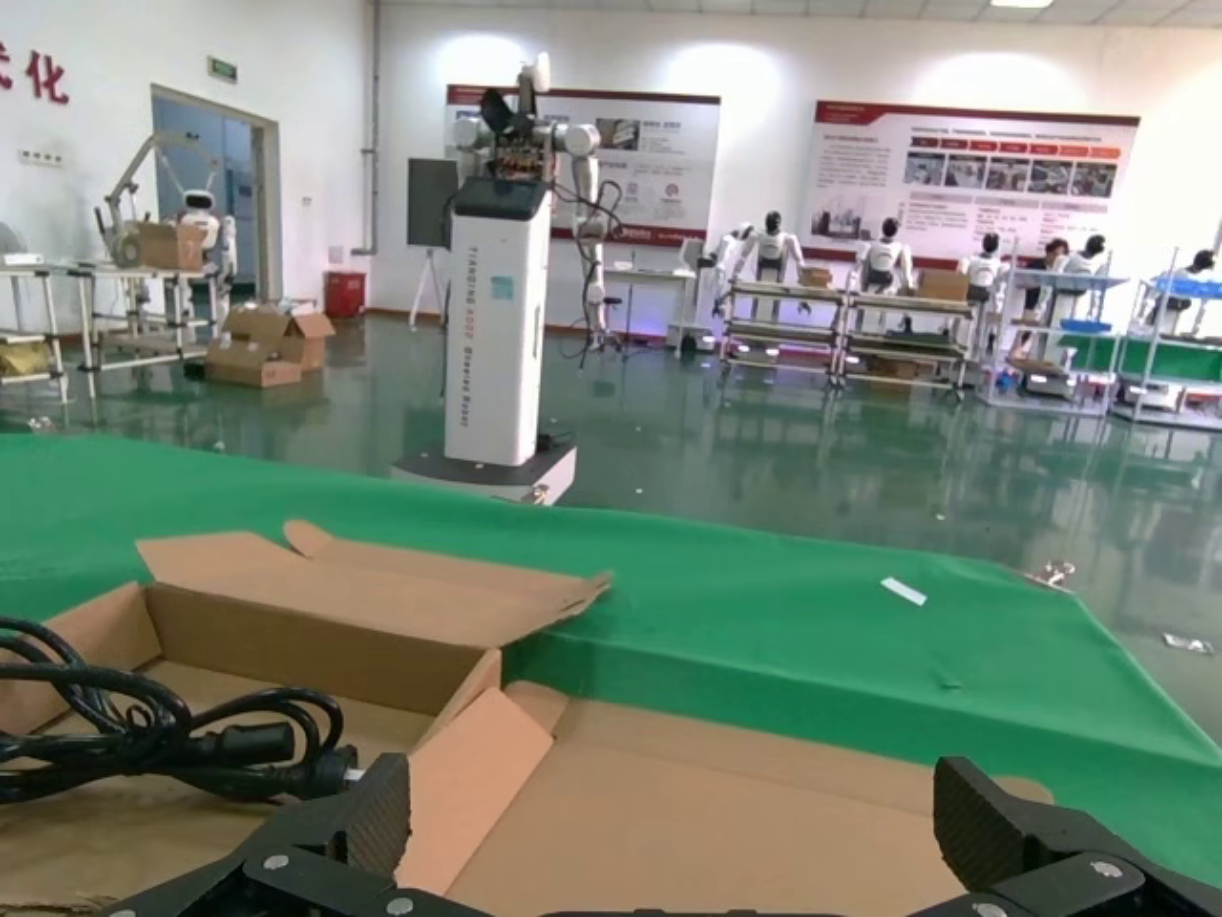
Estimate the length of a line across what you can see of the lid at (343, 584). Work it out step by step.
Physical size: about 31.0 cm
Opposite edges: (142, 554), (563, 617)
Apparent size = sqrt((563 - 142)^2 + (617 - 554)^2) = 426 px
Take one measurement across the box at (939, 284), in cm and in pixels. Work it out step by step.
Physical size: about 34.3 cm
Opposite edges: (920, 282), (967, 287)
Apparent size = sqrt((967 - 920)^2 + (287 - 282)^2) = 47 px
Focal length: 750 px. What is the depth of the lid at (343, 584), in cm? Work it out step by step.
Distance from the camera = focal length * physical size / apparent size = 750 * 31.0 / 426 = 54.6 cm
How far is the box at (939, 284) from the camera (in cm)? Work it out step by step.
Distance from the camera = focal length * physical size / apparent size = 750 * 34.3 / 47 = 547.3 cm
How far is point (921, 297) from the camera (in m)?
5.673
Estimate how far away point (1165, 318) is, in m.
5.012
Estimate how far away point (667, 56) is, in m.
6.056
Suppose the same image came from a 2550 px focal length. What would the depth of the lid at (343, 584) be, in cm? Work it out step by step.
Distance from the camera = focal length * physical size / apparent size = 2550 * 31.0 / 426 = 185.6 cm
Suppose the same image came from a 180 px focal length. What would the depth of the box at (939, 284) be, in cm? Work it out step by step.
Distance from the camera = focal length * physical size / apparent size = 180 * 34.3 / 47 = 131.4 cm
